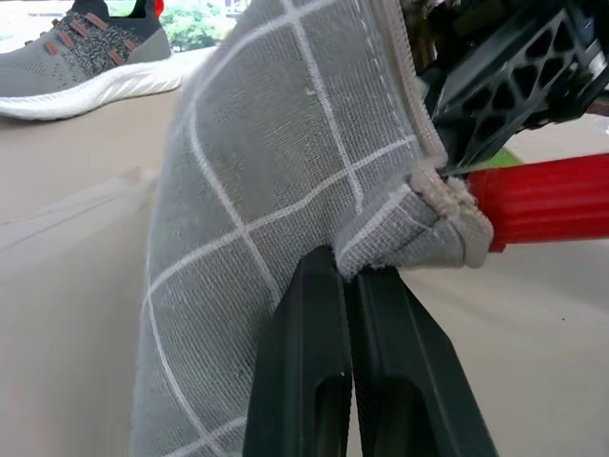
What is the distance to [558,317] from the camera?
0.171m

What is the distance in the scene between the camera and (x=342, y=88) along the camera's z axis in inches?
3.28

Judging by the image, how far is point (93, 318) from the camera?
16.3 cm

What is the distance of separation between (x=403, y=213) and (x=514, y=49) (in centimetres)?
6.1

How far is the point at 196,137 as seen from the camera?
92mm

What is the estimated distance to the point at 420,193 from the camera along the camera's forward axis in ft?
0.233

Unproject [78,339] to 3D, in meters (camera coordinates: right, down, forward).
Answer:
(-0.093, 0.045, 0.154)

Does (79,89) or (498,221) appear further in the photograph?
(79,89)

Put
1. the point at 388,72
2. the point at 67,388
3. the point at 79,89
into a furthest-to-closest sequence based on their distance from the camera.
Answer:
the point at 79,89 > the point at 67,388 > the point at 388,72

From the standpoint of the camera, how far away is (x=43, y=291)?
0.175m

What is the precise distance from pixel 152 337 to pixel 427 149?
0.077m

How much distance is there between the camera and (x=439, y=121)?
99 mm

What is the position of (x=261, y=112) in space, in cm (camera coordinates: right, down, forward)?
(-1.0, -2.8, 8.8)

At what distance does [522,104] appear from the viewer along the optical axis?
102 mm

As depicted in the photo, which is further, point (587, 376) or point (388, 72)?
point (587, 376)

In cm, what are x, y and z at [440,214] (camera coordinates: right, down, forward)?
(2.6, -0.3, 7.1)

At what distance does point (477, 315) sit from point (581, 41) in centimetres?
11.3

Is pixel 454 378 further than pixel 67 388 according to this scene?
No

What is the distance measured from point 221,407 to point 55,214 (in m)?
0.199

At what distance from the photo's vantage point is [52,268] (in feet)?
0.618

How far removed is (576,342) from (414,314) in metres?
0.141

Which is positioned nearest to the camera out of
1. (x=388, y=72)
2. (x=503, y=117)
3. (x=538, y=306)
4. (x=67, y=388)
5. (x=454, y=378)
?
(x=454, y=378)

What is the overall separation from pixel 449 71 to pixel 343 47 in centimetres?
3.5
